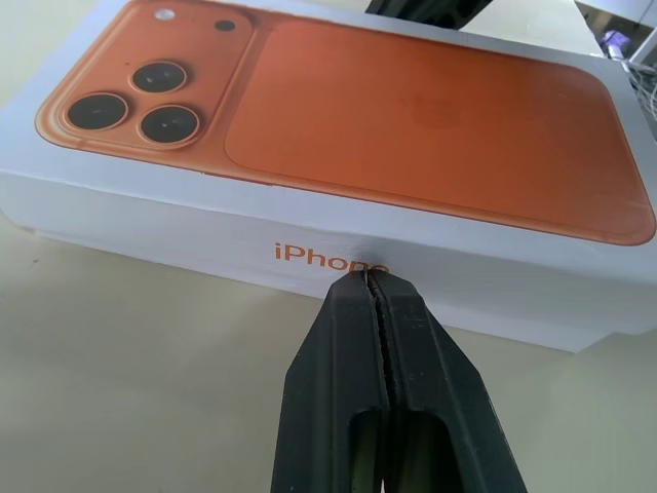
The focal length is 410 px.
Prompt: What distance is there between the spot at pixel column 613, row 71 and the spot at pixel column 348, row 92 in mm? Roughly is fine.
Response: 96 millimeters

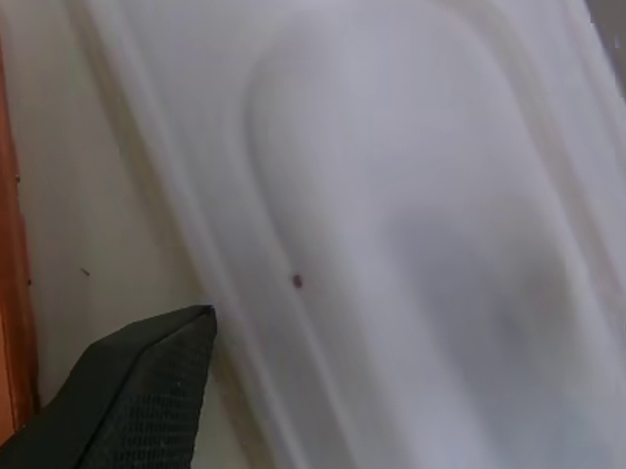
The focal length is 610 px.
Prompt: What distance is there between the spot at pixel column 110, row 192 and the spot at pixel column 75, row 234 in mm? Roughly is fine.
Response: 9 millimeters

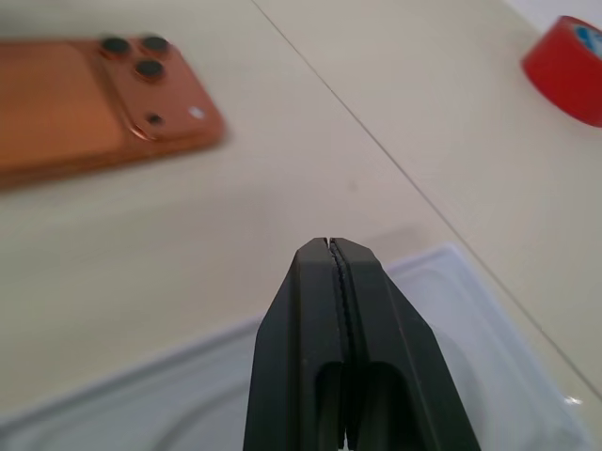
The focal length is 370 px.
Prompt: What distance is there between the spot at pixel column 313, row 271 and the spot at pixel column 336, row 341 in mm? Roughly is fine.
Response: 17 millimeters

